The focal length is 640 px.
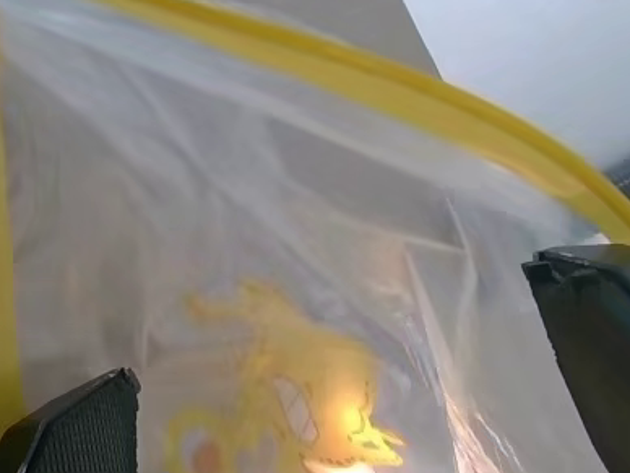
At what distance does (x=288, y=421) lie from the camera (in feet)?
0.575

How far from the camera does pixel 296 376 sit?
0.182 m

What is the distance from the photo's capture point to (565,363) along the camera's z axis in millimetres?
94

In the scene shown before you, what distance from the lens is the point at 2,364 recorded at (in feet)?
0.324

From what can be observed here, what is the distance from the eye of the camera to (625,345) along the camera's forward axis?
7.3 cm

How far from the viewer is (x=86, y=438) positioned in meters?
0.085

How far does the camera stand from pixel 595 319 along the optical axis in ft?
0.263
